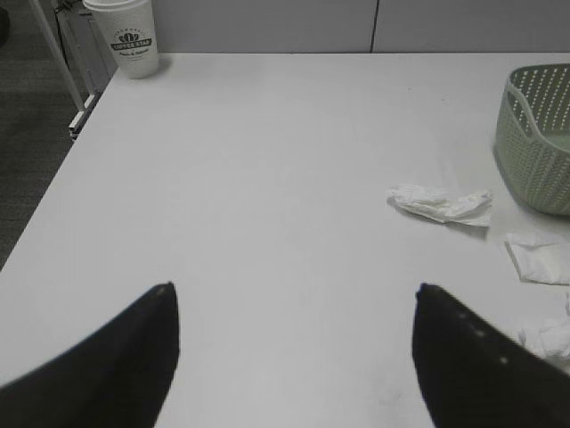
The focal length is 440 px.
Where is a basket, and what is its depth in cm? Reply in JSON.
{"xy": [533, 124], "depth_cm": 41.0}
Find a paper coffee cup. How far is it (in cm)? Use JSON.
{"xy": [126, 21], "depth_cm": 57.1}
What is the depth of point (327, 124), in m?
0.564
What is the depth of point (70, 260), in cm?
42.2
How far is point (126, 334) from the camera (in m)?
0.090
